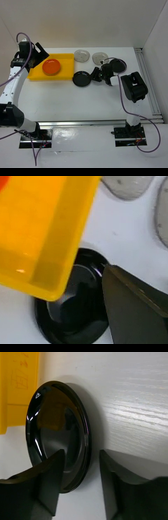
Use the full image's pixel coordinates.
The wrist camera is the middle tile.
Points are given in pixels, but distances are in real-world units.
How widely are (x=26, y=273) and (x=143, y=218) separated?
0.244 m

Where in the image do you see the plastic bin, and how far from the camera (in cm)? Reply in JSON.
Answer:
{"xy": [44, 197], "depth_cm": 44.4}

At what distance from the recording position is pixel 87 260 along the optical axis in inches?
19.48

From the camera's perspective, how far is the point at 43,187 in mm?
442

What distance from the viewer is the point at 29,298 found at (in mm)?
450

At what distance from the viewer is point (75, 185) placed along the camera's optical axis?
44.3cm

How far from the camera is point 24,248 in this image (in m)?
0.433

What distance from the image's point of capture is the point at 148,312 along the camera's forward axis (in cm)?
9.8

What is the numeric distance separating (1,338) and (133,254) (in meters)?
0.266

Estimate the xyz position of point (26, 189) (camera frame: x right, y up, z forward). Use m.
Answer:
(-0.078, 0.095, 0.426)

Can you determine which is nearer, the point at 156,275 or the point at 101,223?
the point at 101,223

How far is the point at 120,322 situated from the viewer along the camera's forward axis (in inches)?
4.97

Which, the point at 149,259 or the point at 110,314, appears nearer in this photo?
the point at 110,314

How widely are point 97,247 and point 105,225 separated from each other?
0.037 m

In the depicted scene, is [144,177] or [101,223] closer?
[101,223]

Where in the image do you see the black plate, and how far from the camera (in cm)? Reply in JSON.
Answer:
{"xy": [77, 303], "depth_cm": 50.0}

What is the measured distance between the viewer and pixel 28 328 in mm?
455

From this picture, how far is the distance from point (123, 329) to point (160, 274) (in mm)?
512

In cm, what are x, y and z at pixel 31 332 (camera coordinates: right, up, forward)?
(-7.4, -10.1, 45.8)
